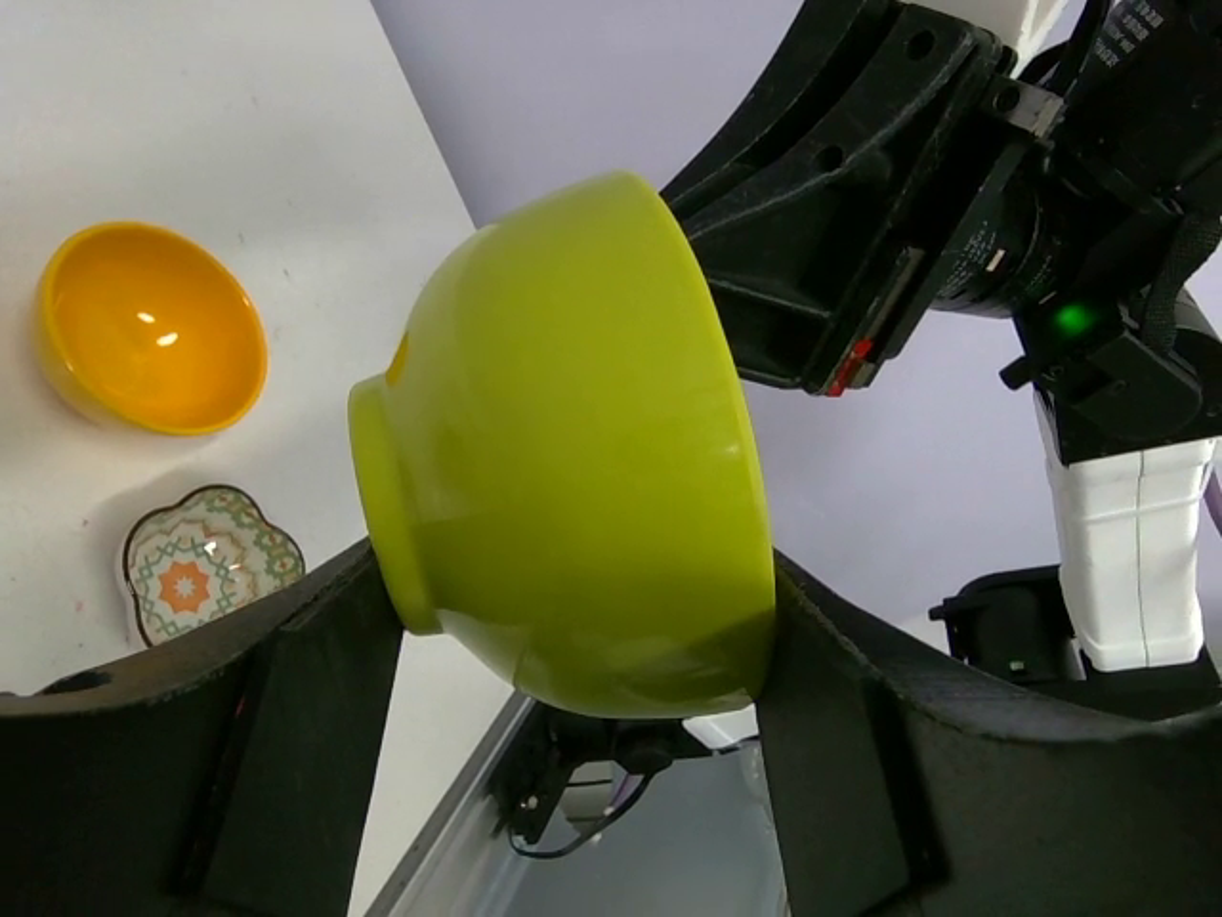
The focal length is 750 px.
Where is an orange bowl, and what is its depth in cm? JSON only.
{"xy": [149, 333], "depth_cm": 40.0}
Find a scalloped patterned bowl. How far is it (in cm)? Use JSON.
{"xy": [205, 554], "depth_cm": 41.0}
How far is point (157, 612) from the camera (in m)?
0.383
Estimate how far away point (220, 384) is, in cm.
41.8
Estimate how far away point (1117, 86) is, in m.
0.219
